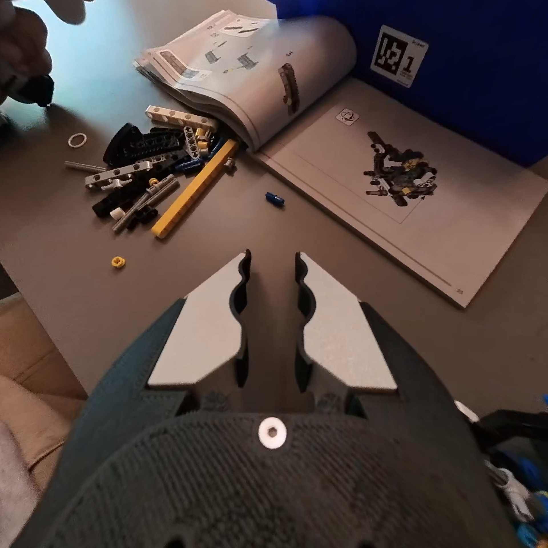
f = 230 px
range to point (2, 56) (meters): 0.183
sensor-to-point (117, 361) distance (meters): 0.069
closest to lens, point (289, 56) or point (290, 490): point (290, 490)
